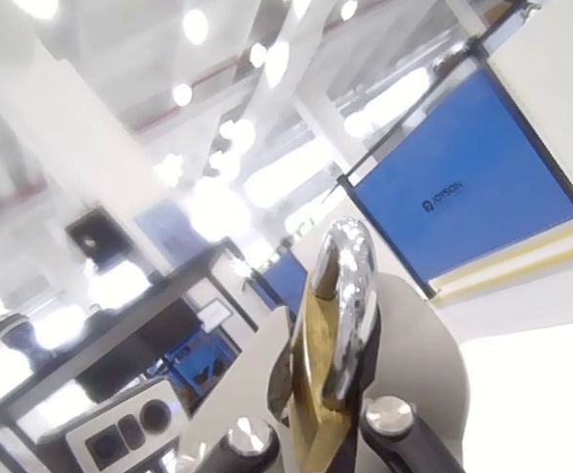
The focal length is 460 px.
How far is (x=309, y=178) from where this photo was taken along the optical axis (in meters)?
6.42

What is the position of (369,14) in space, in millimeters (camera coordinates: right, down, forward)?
(1055, -2793, 6287)

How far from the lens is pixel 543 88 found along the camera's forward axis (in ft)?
7.16

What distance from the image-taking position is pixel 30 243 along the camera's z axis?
5585 mm

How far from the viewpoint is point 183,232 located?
12.097 feet

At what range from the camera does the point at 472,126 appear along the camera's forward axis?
2601 millimetres

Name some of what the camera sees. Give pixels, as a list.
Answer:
- silver shackle (348, 291)
- brass lock (313, 397)

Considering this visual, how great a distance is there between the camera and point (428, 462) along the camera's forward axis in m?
0.07

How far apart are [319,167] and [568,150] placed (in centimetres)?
435.3

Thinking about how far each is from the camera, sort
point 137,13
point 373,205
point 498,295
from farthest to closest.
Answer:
point 137,13 → point 373,205 → point 498,295

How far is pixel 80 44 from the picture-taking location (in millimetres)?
4384

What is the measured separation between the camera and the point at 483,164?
2.67m

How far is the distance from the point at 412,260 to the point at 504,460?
336.1cm

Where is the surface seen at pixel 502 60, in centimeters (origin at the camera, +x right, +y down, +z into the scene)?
(103.2, -85.1, 228.1)

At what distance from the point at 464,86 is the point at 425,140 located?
45.5cm

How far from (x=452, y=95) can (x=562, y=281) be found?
1.17 meters

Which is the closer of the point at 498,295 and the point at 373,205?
the point at 498,295
